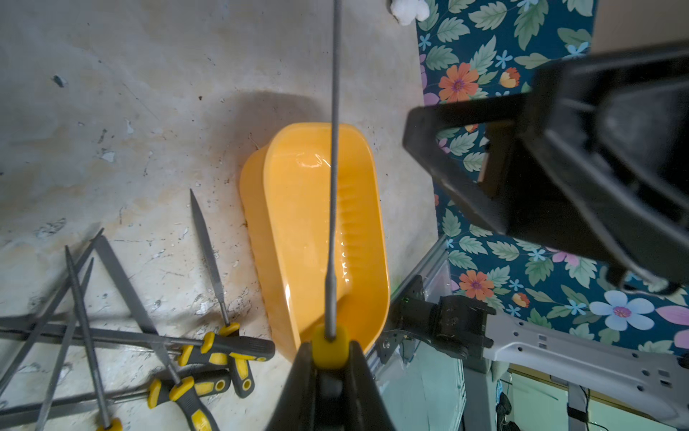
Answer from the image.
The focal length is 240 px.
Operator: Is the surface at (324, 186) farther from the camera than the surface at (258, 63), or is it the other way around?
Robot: The surface at (324, 186).
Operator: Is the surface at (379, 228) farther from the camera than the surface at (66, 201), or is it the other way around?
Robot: The surface at (379, 228).
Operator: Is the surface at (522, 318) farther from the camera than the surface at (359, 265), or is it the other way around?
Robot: The surface at (522, 318).
